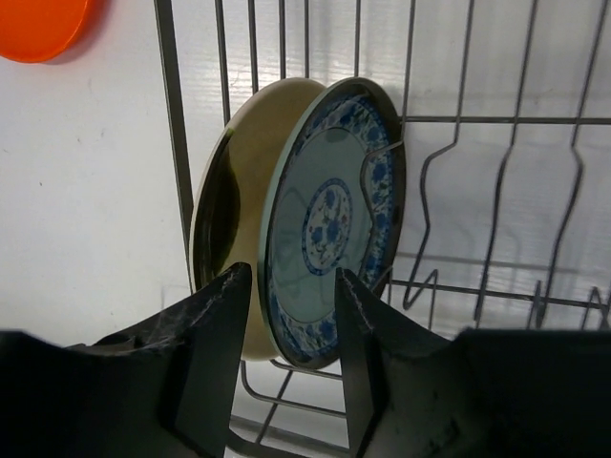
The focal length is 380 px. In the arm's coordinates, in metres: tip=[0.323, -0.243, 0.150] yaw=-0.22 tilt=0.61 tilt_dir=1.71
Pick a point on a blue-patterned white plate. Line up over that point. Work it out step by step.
Blue-patterned white plate: pixel (330, 224)
Going straight down, the gripper lands at: (313, 241)
Error right in the picture ≈ 0.005 m
Error up in the picture ≈ 0.004 m
Picture right, in the arm's axes = (cos(yaw), sin(yaw)) = (cos(-0.22), sin(-0.22)) = (0.976, -0.218)
Picture up, in the arm's axes = (-sin(yaw), cos(yaw)) = (0.218, 0.976)
Move = error right * picture right + error up * picture up = 0.005 * (0.976, -0.218) + 0.004 * (0.218, 0.976) = (0.006, 0.003) m
Goal = tip + move = (0.323, -0.243) + (0.006, 0.003) = (0.329, -0.240) m
Distance to move = sqrt(0.006^2 + 0.003^2) = 0.007 m
Lined up before the move (within 0.02 m)? 0.007 < 0.02, so yes
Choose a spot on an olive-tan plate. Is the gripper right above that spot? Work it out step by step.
Olive-tan plate: pixel (233, 219)
Going straight down, the gripper lands at: (313, 241)
Error right in the picture ≈ -0.027 m
Error up in the picture ≈ 0.019 m
Picture right, in the arm's axes = (cos(yaw), sin(yaw)) = (cos(-0.22), sin(-0.22)) = (0.976, -0.218)
Picture up, in the arm's axes = (-sin(yaw), cos(yaw)) = (0.218, 0.976)
Move = error right * picture right + error up * picture up = -0.027 * (0.976, -0.218) + 0.019 * (0.218, 0.976) = (-0.022, 0.024) m
Goal = tip + move = (0.323, -0.243) + (-0.022, 0.024) = (0.301, -0.219) m
Distance to move = sqrt((-0.022)^2 + 0.024^2) = 0.033 m
Lined up (within 0.02 m)? 0.033 >= 0.02, so no
